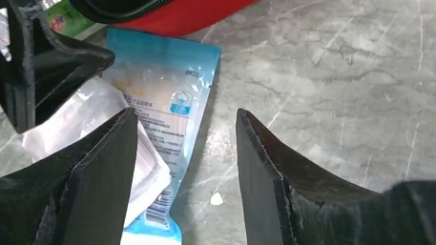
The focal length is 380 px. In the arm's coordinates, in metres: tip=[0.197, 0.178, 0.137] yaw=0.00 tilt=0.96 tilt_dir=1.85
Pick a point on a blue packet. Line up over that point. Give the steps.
Blue packet: at (167, 82)
Where the gripper would land: (258, 102)
Gap right in the image ≈ -0.067 m
Gap up in the image ≈ 0.014 m
Image right, in the arm's axes = (cos(yaw), sin(yaw)) = (cos(0.00), sin(0.00)) = (1.000, 0.000)
Image up, in the arm's axes = (-sin(yaw), cos(yaw)) = (0.000, 1.000)
Move = gap right × image right + gap up × image up = -0.067 × (1.000, 0.000) + 0.014 × (0.000, 1.000) = (-0.067, 0.014) m
Target = tip + move = (0.197, 0.178) + (-0.067, 0.014) = (0.130, 0.192) m
Length of the move = √((-0.067)² + 0.014²) = 0.068 m
Lined up before moving (within 0.02 m)? 0.068 ≥ 0.02, so no
